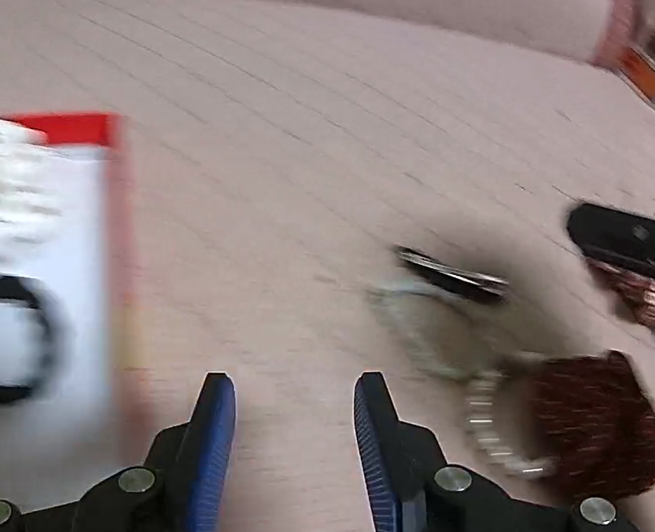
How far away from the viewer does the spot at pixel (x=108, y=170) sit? approximately 233mm
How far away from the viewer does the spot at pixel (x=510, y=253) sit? approximately 287mm
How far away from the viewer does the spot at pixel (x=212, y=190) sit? approximately 251mm
